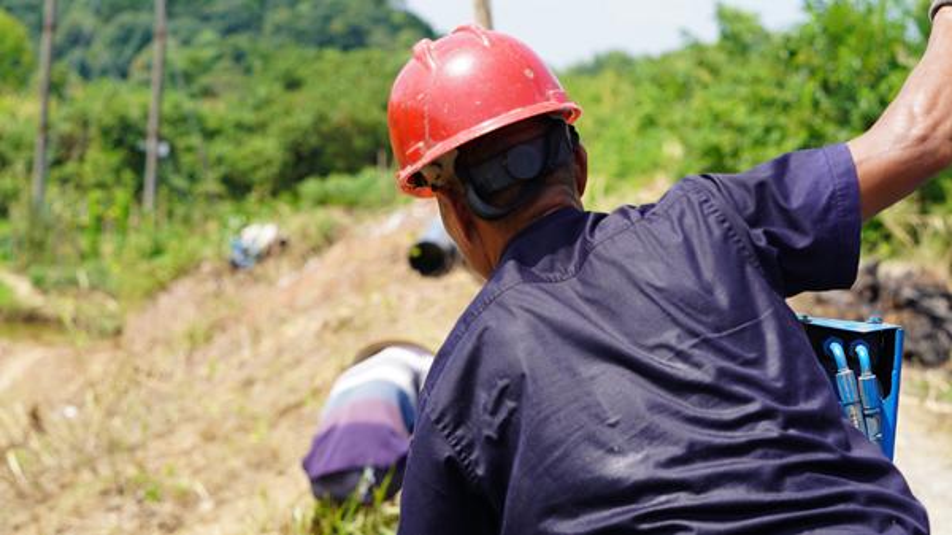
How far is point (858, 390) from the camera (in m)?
2.137
